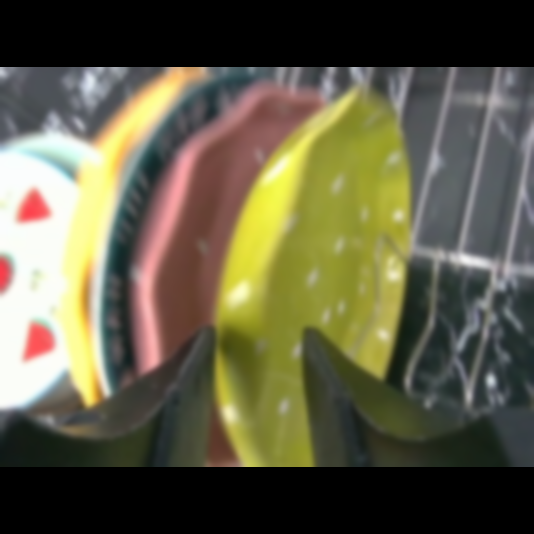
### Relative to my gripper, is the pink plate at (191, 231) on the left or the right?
left

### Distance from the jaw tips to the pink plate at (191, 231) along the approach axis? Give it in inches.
1.7

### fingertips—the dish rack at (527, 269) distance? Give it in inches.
9.5

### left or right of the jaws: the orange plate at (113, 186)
left

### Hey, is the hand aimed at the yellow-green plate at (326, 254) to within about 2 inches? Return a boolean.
true

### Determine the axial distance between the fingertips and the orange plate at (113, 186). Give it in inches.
1.7

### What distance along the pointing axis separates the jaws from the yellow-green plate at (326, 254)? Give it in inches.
2.1

